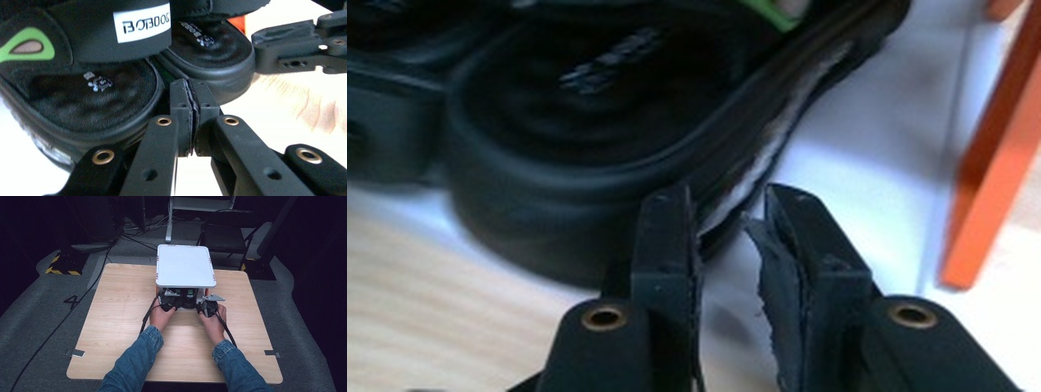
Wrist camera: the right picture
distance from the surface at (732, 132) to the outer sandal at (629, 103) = 1 inch.
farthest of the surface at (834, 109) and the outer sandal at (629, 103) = The surface at (834, 109).
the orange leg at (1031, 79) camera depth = 4 inches.
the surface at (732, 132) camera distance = 4 inches.
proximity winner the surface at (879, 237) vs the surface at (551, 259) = The surface at (551, 259).
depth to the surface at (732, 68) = 5 inches.
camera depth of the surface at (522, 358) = 5 inches.
